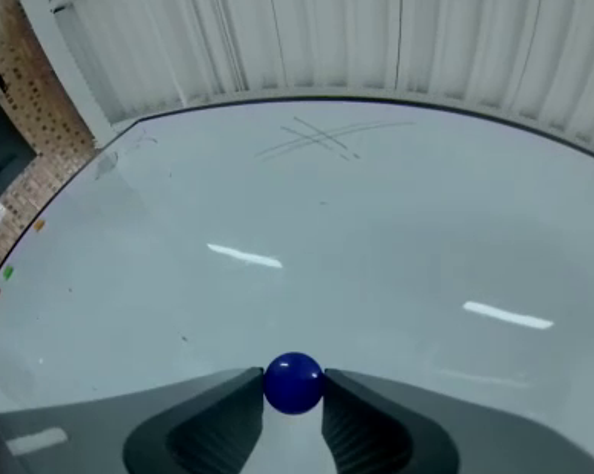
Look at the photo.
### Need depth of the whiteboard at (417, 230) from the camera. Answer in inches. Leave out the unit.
7.2

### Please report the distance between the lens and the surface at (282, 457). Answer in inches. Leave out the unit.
3.8

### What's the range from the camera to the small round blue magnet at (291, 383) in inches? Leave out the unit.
3.7

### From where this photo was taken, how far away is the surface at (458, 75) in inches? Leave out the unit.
43.3

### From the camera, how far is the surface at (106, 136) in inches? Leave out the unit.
72.0

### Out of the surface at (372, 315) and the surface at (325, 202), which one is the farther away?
surface at (325, 202)

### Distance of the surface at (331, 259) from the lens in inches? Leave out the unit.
7.0

